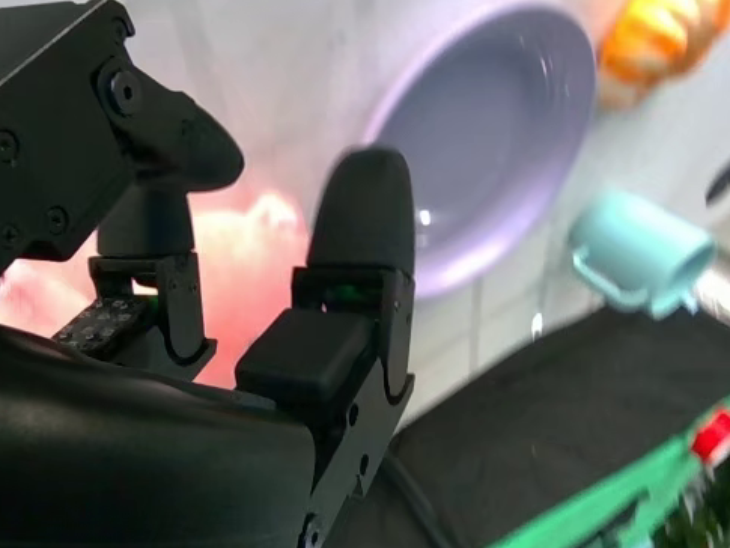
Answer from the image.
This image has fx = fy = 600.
**Question:** How far off is the doll at [238, 265] from whoever took this picture in millimetres?
**Answer:** Estimated at 332 millimetres.

**Question:** How far does point [504, 45] lie from the point of view of this shot in millimetres?
**Answer:** Roughly 343 millimetres.

**Question:** How far from the camera would you say point [444, 408] is in millimetres?
**Answer:** About 898 millimetres.

